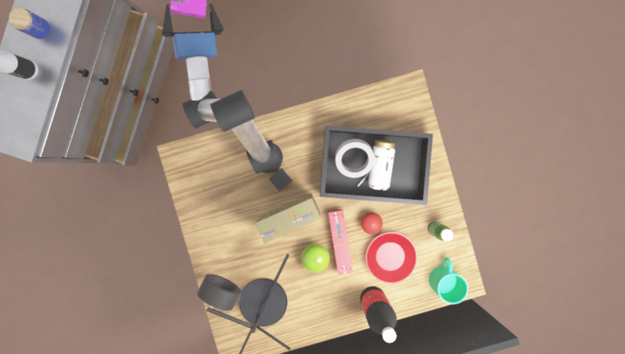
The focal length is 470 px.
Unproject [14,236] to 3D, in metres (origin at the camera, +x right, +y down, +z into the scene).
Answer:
(-1.437, 0.286, 2.244)

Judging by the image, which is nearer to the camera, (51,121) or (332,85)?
(51,121)

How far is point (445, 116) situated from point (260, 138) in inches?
52.76

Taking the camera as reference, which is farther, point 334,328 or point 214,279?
point 334,328

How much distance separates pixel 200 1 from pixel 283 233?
591mm

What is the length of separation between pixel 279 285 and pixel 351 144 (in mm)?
467

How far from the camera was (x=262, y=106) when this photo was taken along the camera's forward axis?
2228 millimetres

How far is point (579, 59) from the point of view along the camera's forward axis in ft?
7.291

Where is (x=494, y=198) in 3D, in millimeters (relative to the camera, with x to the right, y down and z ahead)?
(874, 101, 2240)

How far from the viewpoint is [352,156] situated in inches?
53.87

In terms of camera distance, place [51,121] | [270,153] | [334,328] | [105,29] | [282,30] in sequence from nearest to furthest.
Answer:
[270,153] → [334,328] → [51,121] → [105,29] → [282,30]

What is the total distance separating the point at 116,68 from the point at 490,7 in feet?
5.641

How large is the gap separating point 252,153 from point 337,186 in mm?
304

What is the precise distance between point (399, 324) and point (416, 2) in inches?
58.60

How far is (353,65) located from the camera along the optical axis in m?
2.223

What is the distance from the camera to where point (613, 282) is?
225.0cm

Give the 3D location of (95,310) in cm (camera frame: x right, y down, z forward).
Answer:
(-105.1, 64.8, 225.4)

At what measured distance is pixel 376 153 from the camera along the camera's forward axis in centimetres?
128.7

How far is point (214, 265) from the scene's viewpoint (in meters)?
1.380

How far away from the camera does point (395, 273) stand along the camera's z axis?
4.497 ft

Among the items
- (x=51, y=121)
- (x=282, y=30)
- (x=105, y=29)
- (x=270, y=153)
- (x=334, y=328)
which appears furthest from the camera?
(x=282, y=30)

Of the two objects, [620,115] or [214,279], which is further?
[620,115]

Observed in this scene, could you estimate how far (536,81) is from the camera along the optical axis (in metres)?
2.225
